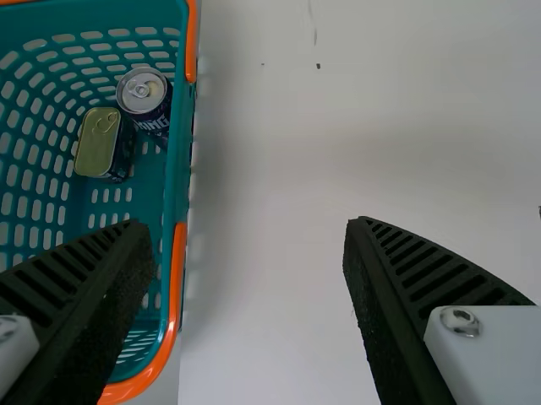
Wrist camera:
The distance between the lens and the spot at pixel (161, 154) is 19.1 inches.
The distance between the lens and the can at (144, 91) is 13.2 inches.
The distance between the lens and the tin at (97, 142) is 17.5 inches.
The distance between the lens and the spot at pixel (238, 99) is 13.3 inches.
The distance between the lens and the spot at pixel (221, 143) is 12.9 inches.
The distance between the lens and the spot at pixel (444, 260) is 3.5 inches.
